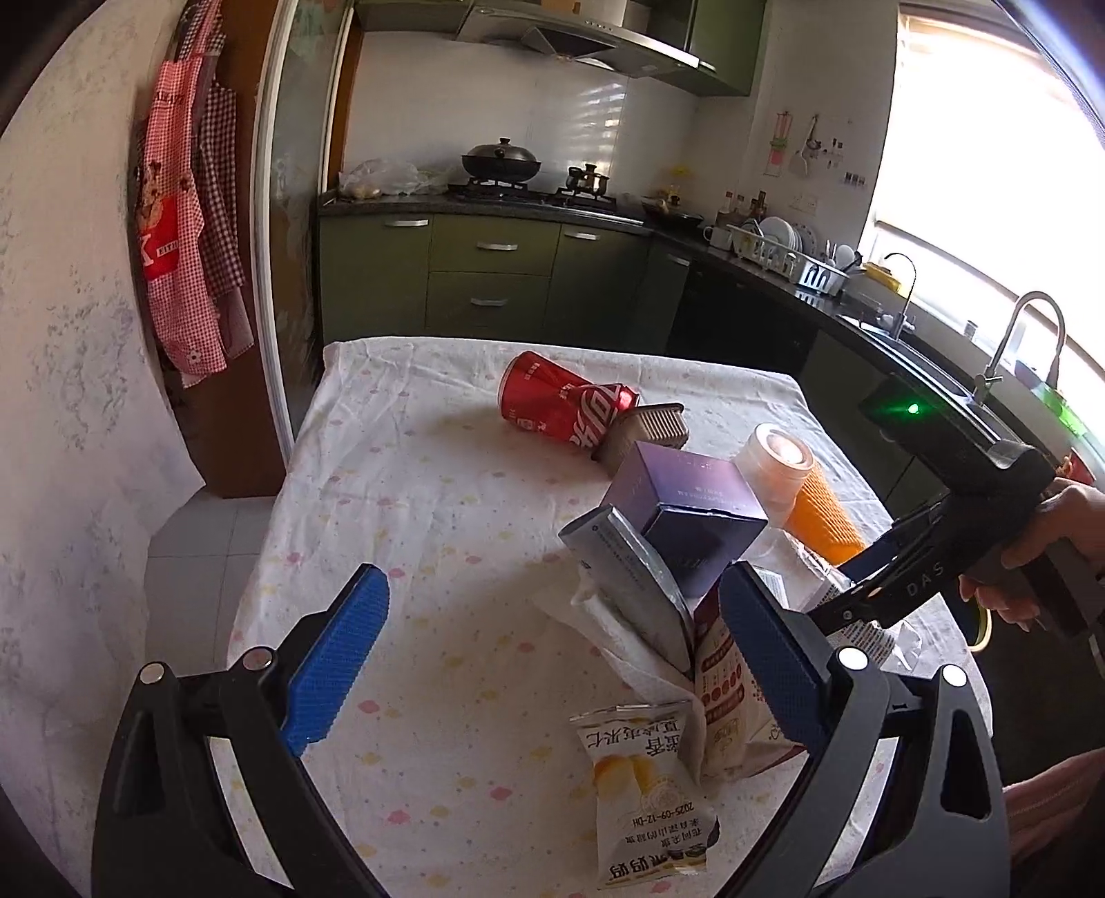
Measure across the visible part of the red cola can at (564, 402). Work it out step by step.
Physical span ≈ 5.7 cm
Edge pixels: (552, 437), (575, 373)
Span in pixels = sqrt((575 - 552)^2 + (437 - 373)^2) = 68 px
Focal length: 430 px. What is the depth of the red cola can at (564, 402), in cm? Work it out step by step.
Depth = focal length * physical span / span in pixels = 430 * 5.7 / 68 = 36.0 cm
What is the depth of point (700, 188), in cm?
173.8
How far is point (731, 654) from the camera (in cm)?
17.8
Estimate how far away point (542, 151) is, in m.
1.60
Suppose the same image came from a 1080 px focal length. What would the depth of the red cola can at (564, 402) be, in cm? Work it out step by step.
Depth = focal length * physical span / span in pixels = 1080 * 5.7 / 68 = 90.5 cm
